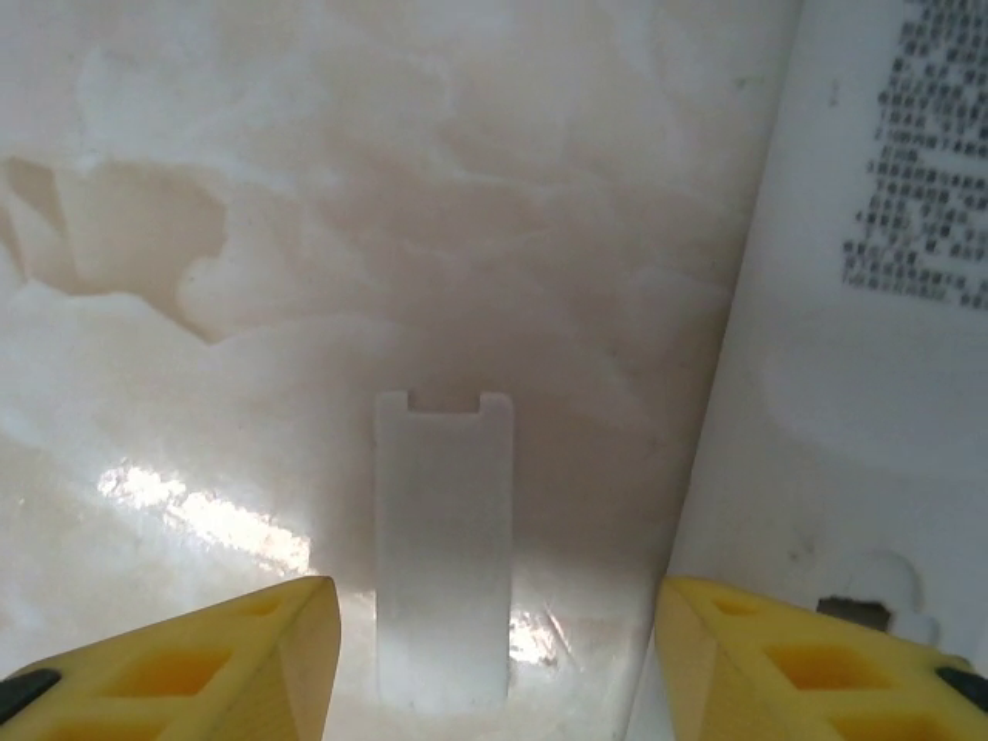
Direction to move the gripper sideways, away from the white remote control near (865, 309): left.
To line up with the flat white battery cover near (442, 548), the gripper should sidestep left.
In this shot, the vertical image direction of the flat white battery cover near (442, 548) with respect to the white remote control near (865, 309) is down.
